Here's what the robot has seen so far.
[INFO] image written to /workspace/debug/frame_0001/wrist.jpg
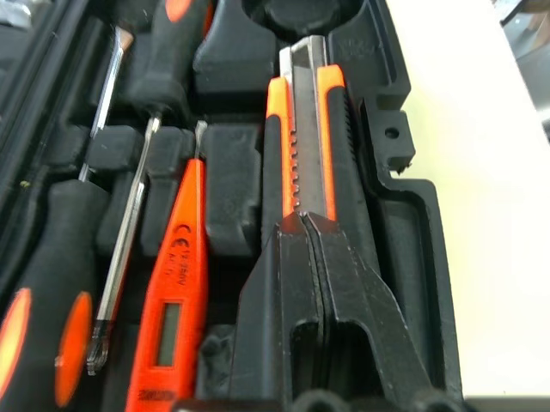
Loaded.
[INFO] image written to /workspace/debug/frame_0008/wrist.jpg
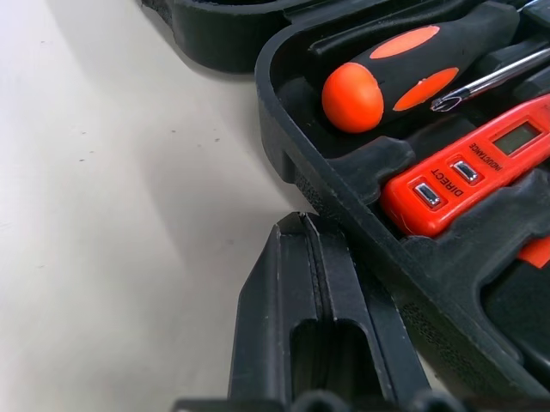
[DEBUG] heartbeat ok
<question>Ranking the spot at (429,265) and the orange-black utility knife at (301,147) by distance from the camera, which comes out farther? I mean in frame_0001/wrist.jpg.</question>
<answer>orange-black utility knife at (301,147)</answer>
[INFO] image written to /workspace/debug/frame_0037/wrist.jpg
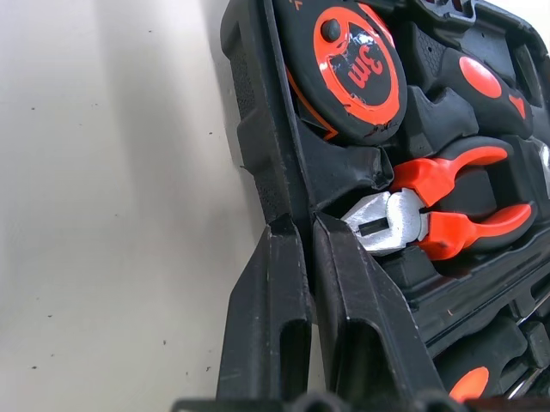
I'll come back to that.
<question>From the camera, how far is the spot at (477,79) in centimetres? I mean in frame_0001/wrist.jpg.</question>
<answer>14.3</answer>
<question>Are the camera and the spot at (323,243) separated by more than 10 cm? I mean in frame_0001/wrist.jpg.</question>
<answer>No</answer>
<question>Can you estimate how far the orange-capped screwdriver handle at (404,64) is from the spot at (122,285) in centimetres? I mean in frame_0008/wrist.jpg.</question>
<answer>10.9</answer>
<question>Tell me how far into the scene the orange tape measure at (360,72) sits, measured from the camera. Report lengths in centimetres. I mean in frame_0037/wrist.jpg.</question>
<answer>10.9</answer>
